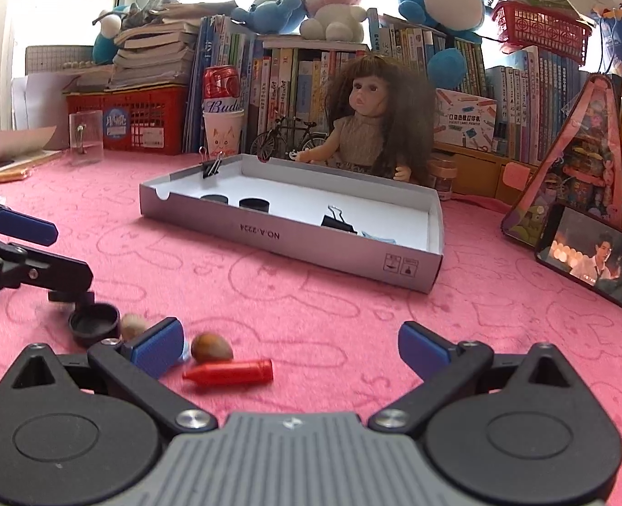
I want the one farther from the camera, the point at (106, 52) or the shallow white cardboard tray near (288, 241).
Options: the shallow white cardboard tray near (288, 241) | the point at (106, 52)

the point at (106, 52)

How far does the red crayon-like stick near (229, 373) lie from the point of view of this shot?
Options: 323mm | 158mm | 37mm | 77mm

158mm

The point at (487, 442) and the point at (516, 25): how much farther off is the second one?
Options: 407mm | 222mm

407mm

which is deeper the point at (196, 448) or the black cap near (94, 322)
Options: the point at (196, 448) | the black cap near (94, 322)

the black cap near (94, 322)

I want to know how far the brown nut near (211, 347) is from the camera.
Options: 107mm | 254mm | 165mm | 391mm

165mm

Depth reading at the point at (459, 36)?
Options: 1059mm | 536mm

536mm

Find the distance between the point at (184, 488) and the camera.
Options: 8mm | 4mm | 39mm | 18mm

39mm

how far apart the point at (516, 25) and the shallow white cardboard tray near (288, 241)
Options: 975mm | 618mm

618mm

